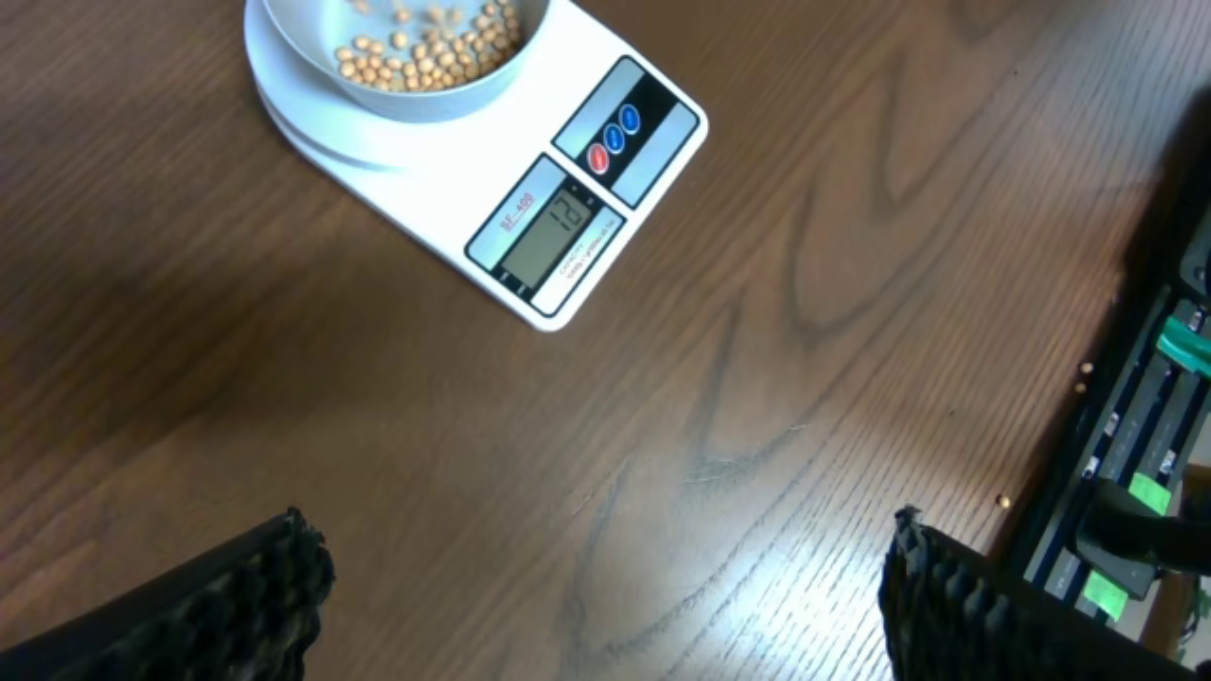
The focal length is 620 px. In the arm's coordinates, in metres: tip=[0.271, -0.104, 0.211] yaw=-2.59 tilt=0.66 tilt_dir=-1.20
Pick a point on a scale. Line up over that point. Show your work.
Scale: at (523, 186)
Where the gripper would land: (548, 489)
Offset right in the image ≈ -0.018 m
Offset up in the image ≈ 0.150 m
Image right, in the arm's axes = (cos(yaw), sin(yaw)) = (cos(-2.59), sin(-2.59)) = (-0.852, -0.524)
Image up, in the arm's axes = (-sin(yaw), cos(yaw)) = (0.524, -0.852)
Move = offset right × image right + offset up × image up = -0.018 × (-0.852, -0.524) + 0.150 × (0.524, -0.852) = (0.094, -0.118) m
New position = tip + move = (0.271, -0.104) + (0.094, -0.118) = (0.365, -0.222) m
Length of the move = √(0.094² + (-0.118)²) = 0.151 m
Already lined up (within 0.02 m)? 0.151 ≥ 0.02, so no
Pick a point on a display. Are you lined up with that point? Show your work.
Display: at (557, 226)
Where the gripper would land: (548, 489)
Offset right in the image ≈ 0.000 m
Offset up in the image ≈ 0.132 m
Image right, in the arm's axes = (cos(yaw), sin(yaw)) = (cos(-2.59), sin(-2.59)) = (-0.852, -0.524)
Image up, in the arm's axes = (-sin(yaw), cos(yaw)) = (0.524, -0.852)
Move = offset right × image right + offset up × image up = 0.000 × (-0.852, -0.524) + 0.132 × (0.524, -0.852) = (0.069, -0.112) m
New position = tip + move = (0.271, -0.104) + (0.069, -0.112) = (0.340, -0.216) m
Length of the move = √(0.069² + (-0.112)²) = 0.132 m
Lined up (within 0.02 m)? 0.132 ≥ 0.02, so no
